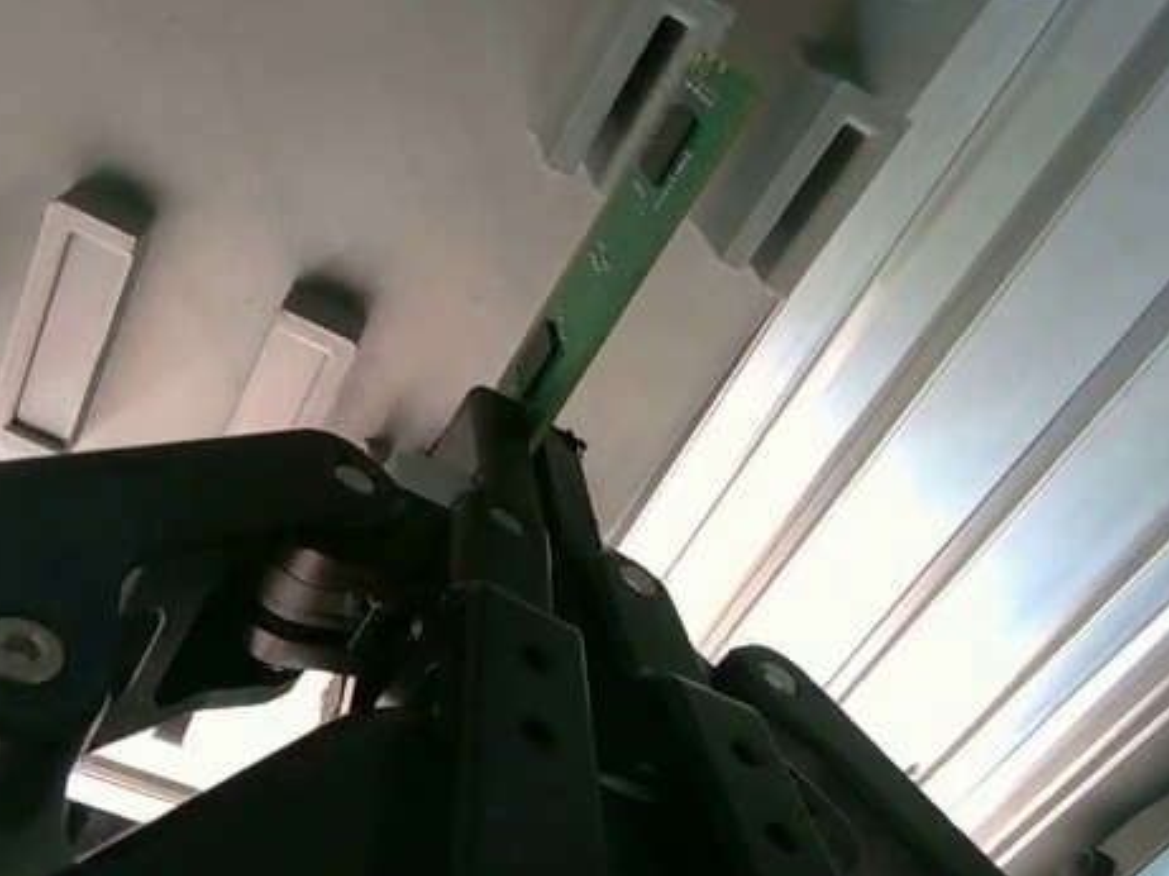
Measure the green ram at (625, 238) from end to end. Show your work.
True size ~ 5.6 cm
Edges: (521, 401), (734, 71)
Size in the image = sqrt((734 - 521)**2 + (401 - 71)**2) = 393 px
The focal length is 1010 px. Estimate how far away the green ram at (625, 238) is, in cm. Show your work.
Depth = focal length * true size / size in the image = 1010 * 5.6 / 393 = 14.4 cm
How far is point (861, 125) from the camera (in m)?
0.166
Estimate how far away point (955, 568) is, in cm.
24.7
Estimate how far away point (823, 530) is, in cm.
24.3
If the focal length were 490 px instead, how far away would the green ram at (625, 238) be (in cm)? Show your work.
Depth = focal length * true size / size in the image = 490 * 5.6 / 393 = 7.0 cm
